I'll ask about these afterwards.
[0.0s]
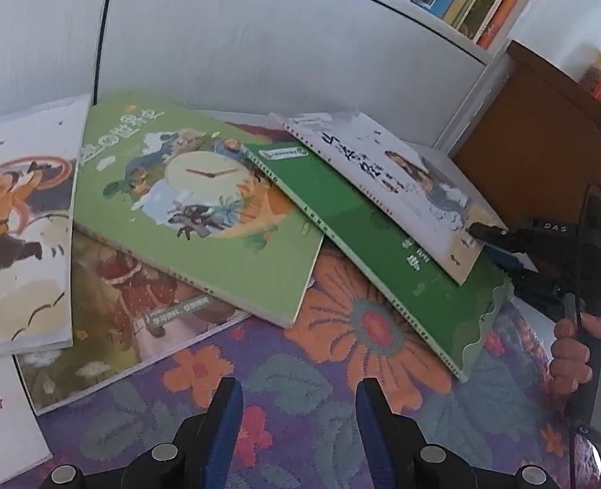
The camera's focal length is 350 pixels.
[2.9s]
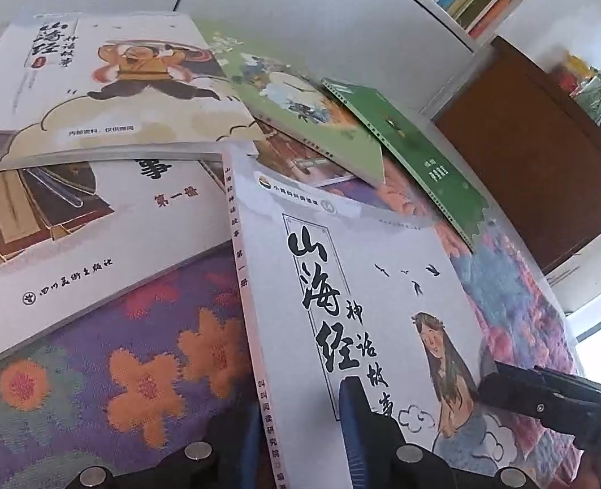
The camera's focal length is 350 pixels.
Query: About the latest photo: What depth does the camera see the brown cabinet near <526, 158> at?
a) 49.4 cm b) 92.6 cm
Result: a)
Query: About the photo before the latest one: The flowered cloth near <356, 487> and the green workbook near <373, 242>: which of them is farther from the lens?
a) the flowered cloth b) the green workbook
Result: b)
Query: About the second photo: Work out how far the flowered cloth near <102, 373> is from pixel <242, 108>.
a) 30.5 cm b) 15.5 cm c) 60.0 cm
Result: b)
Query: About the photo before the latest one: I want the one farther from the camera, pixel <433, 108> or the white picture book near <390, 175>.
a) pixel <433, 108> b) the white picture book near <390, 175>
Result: a)
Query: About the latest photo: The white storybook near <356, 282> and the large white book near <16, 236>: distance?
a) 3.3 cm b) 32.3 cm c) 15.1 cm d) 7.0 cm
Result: c)
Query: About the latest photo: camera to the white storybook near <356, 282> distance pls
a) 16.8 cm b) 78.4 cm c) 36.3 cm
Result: a)
